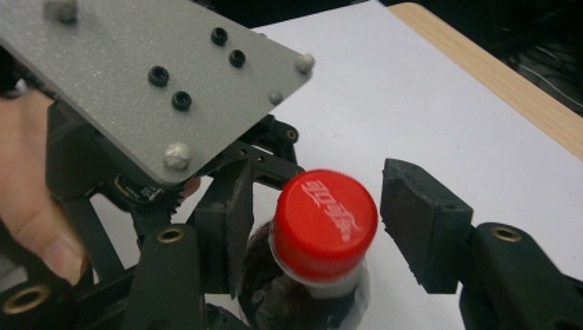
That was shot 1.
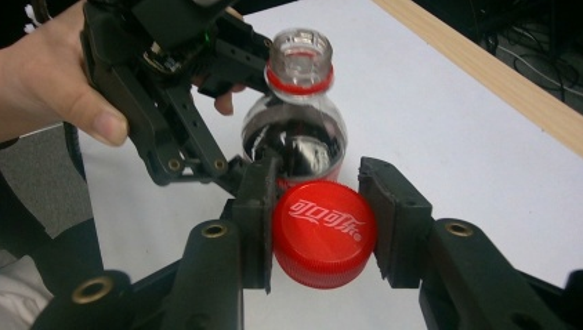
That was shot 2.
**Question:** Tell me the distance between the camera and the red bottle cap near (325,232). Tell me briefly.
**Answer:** Looks like 8.0 centimetres.

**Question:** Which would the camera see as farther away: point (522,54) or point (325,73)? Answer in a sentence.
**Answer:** Point (522,54) is the more distant one.

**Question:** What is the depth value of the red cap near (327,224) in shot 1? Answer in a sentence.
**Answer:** The camera is 7.7 centimetres from the red cap near (327,224) in shot 1.

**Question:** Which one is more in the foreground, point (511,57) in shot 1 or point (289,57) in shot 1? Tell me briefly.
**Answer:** Looks like point (289,57) in shot 1.

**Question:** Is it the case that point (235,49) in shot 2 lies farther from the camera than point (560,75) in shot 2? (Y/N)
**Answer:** N

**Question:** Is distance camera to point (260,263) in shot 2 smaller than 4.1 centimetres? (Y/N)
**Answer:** N

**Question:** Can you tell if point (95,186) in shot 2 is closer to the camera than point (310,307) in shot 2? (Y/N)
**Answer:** N

